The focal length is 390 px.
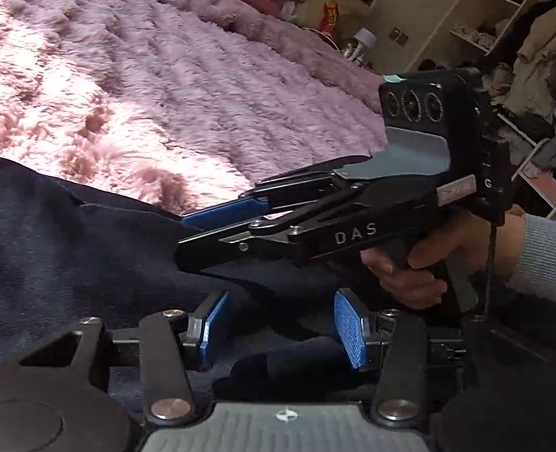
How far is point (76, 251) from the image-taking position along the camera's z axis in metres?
0.188

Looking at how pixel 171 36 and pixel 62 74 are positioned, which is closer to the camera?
pixel 62 74

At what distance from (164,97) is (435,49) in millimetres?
2975

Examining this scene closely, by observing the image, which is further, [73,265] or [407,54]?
[407,54]

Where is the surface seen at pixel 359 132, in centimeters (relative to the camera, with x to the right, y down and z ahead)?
(16.4, -18.6, 74.9)

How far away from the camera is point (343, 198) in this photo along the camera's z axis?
20.1 centimetres

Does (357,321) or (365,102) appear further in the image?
(365,102)

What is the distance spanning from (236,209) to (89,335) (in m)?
0.145

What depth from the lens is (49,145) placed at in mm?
242

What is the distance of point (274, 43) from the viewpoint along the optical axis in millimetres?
913

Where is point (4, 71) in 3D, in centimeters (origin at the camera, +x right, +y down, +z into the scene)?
(-24.8, -13.4, 26.3)

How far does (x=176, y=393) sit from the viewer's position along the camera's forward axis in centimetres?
7.0

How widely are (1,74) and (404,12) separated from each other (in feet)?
9.429

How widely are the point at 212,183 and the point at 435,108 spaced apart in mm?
196

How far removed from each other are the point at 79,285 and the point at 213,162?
0.203 m

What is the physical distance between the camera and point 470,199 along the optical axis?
217 mm

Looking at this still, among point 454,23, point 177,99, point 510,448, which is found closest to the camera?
point 510,448

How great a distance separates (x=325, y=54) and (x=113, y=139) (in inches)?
43.62

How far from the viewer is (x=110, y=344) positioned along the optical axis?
3.53 inches

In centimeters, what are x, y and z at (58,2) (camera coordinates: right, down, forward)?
(-32.3, -31.7, 42.4)

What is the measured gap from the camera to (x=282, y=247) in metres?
0.186

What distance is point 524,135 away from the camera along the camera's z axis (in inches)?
77.51

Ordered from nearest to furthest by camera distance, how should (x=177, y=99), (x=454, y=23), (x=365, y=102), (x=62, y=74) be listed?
(x=62, y=74) < (x=177, y=99) < (x=365, y=102) < (x=454, y=23)
